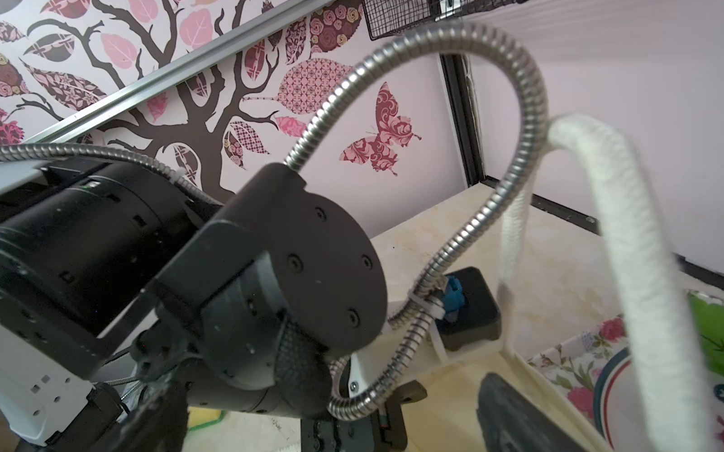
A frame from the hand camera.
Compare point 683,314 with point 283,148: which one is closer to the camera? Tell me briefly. Looks like point 683,314.
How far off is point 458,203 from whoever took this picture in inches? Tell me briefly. 26.4 inches or so.
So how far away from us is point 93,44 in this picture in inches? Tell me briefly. Estimated at 18.5 inches.
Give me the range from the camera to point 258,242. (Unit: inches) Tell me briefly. 3.7 inches or so.
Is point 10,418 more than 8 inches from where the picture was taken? yes
